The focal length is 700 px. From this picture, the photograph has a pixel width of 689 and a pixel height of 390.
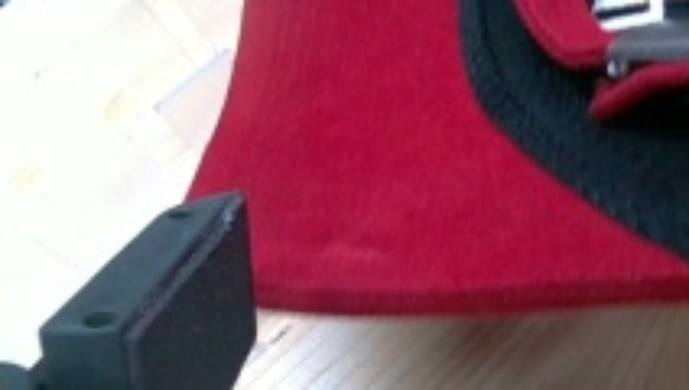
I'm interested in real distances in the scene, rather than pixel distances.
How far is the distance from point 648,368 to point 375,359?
3.06 inches

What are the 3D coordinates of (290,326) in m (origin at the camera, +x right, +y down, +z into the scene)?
(-0.016, 0.042, 0.227)

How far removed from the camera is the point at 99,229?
0.294 m

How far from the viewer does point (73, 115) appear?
358 millimetres

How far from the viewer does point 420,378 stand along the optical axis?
0.654 feet

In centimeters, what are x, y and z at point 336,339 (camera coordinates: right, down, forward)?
(-0.2, 4.5, 21.8)

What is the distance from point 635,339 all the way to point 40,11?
1.316 ft

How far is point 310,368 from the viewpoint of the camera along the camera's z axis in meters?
0.215

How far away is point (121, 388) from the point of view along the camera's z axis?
0.071 meters

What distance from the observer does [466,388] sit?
0.192 m

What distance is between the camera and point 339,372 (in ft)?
0.690

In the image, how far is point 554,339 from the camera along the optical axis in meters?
0.191

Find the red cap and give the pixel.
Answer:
(388,53)
